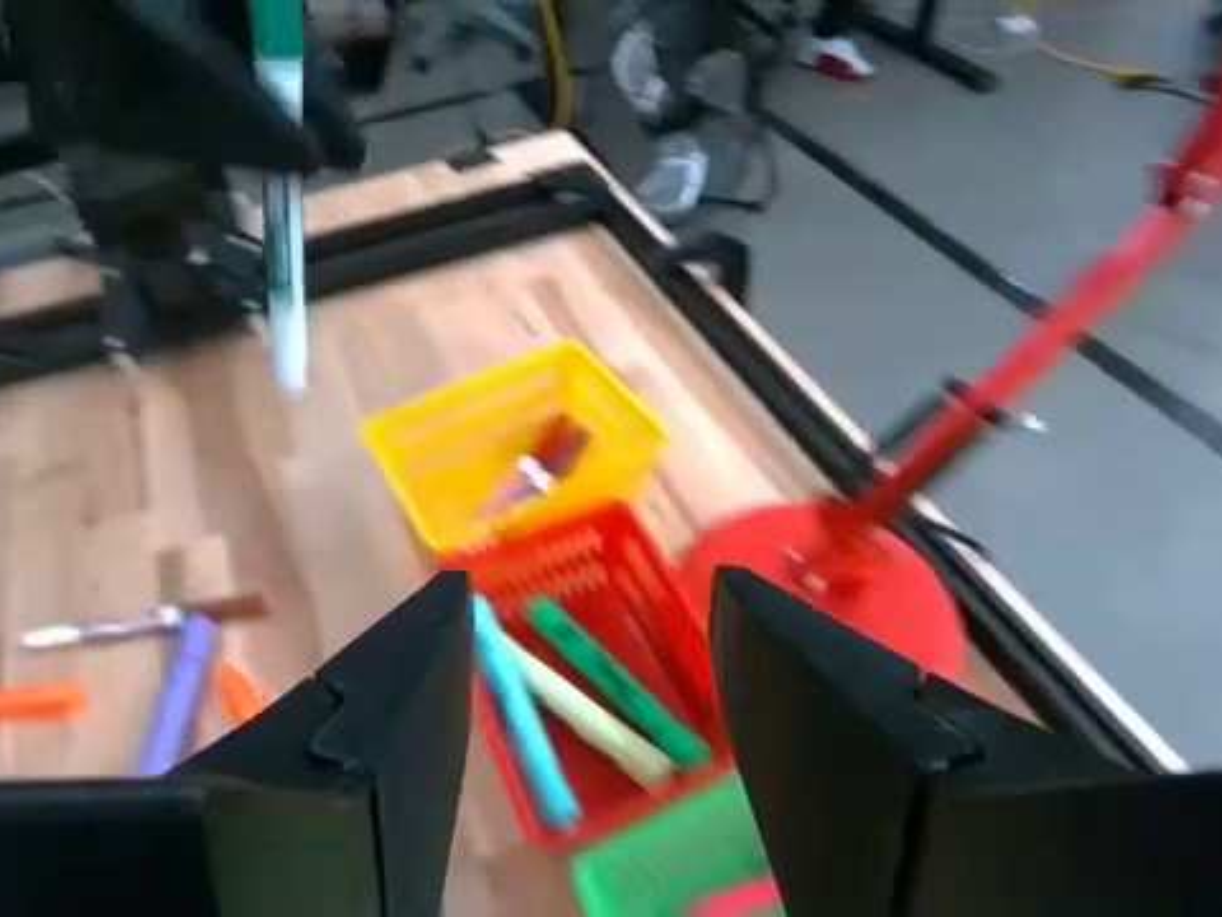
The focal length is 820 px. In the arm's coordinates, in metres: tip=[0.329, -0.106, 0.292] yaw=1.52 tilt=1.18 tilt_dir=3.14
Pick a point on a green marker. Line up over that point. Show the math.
Green marker: at (553, 625)
Where the gripper would land: below the picture
Offset right in the picture: about -0.025 m
Offset up in the picture: about 0.187 m
Picture right, in the arm's axes = (cos(yaw), sin(yaw)) = (cos(1.52), sin(1.52)) = (0.051, 0.999)
Picture up, in the arm's axes = (-sin(yaw), cos(yaw)) = (-0.999, 0.051)
Move = offset right * picture right + offset up * picture up = -0.025 * (0.051, 0.999) + 0.187 * (-0.999, 0.051) = (-0.188, -0.015) m
Target = tip + move = (0.329, -0.106) + (-0.188, -0.015) = (0.141, -0.121) m
Distance to move = sqrt((-0.188)^2 + (-0.015)^2) = 0.189 m
Lined up to begin with (within 0.02 m)? 0.189 >= 0.02, so no
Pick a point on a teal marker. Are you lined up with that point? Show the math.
Teal marker: at (283, 199)
Where the gripper would land: below the picture
Offset right in the picture: about -0.073 m
Offset up in the picture: about 0.128 m
Picture right, in the arm's axes = (cos(yaw), sin(yaw)) = (cos(1.52), sin(1.52)) = (0.051, 0.999)
Picture up, in the arm's axes = (-sin(yaw), cos(yaw)) = (-0.999, 0.051)
Move = offset right * picture right + offset up * picture up = -0.073 * (0.051, 0.999) + 0.128 * (-0.999, 0.051) = (-0.132, -0.066) m
Target = tip + move = (0.329, -0.106) + (-0.132, -0.066) = (0.197, -0.172) m
Distance to move = sqrt((-0.132)^2 + (-0.066)^2) = 0.148 m
Lined up (within 0.02 m)? 0.148 >= 0.02, so no
